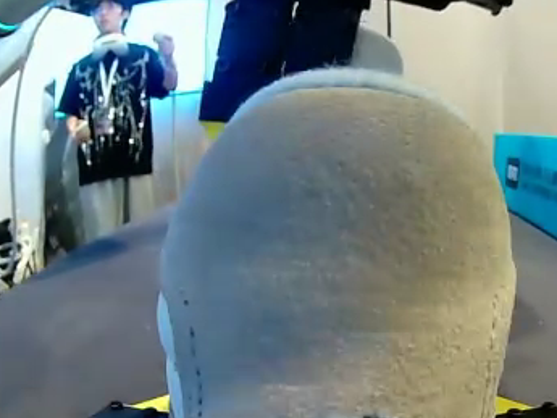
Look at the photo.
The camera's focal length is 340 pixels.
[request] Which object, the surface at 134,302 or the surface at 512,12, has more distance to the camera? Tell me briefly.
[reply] It would be the surface at 512,12.
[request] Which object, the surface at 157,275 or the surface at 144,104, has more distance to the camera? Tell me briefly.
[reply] It would be the surface at 144,104.
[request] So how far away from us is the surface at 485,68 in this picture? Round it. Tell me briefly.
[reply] Roughly 1.4m from the viewpoint.
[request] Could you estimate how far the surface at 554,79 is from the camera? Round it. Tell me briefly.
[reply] It's about 1.3m away.
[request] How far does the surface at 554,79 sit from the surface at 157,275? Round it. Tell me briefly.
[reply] About 2.0m apart.
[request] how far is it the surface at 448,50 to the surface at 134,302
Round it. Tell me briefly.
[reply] Approximately 1.7m.
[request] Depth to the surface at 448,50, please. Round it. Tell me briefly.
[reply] Around 1.4m.
